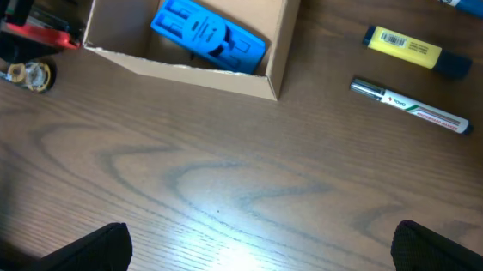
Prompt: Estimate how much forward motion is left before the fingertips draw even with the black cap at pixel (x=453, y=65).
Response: Looks like 23.8 cm.

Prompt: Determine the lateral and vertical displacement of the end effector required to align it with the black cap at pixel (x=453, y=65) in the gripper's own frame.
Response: It's 21.0 cm to the right and 2.1 cm up.

